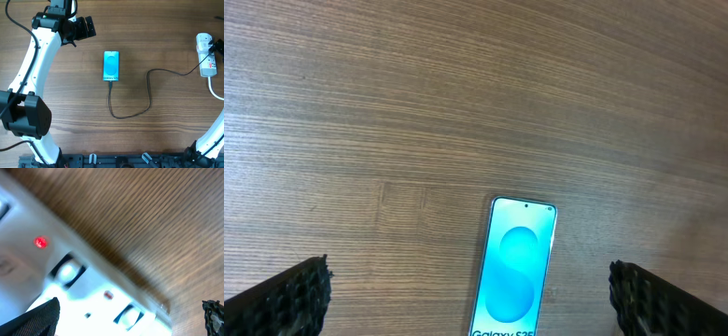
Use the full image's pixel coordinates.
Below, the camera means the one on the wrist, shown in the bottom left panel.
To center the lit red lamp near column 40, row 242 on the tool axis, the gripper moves 0.06 meters to the left and 0.04 meters up.
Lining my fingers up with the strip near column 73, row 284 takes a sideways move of 0.04 meters to the left.
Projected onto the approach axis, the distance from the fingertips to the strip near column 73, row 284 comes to 0.01 meters.
